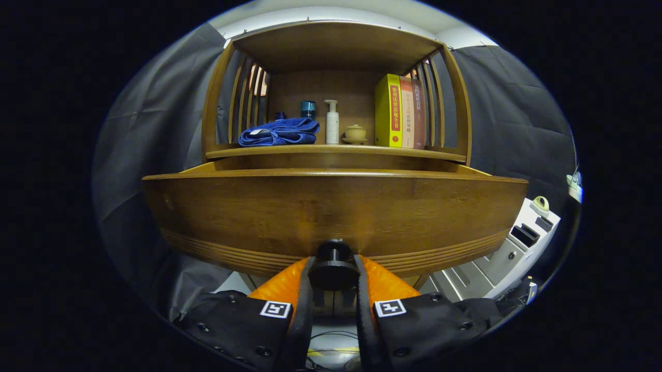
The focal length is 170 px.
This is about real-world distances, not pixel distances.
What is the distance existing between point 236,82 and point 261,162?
13.27 inches

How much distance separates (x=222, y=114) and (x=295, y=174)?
3.618 feet

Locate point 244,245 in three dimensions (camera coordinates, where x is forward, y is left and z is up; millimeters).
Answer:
(149, 95, -63)

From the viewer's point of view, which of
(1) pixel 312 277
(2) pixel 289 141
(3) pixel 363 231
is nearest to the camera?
(1) pixel 312 277

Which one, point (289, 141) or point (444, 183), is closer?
point (444, 183)

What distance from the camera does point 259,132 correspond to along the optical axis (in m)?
0.349

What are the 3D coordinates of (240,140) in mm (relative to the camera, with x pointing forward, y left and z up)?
(379, 254, 160)

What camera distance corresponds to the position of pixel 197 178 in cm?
12.4

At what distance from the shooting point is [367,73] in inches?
21.00

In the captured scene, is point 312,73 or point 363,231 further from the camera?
point 312,73

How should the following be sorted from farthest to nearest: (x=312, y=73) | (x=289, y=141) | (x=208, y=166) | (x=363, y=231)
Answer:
1. (x=312, y=73)
2. (x=289, y=141)
3. (x=208, y=166)
4. (x=363, y=231)

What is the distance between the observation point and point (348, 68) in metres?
0.521

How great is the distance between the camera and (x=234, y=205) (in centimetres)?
13.3

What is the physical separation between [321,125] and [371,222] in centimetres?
59.3

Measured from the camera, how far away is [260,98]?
19.95 inches

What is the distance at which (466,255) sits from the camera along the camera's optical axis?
160 mm

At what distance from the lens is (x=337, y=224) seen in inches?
5.45

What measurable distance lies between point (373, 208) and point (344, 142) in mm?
533

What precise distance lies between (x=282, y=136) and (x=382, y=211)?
0.325 m

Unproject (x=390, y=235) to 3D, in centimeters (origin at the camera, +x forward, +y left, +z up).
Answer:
(14.4, -4.9, -4.5)

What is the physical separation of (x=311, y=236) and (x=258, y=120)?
23.60 inches

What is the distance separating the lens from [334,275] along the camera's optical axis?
0.337 ft

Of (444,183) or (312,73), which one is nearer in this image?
(444,183)
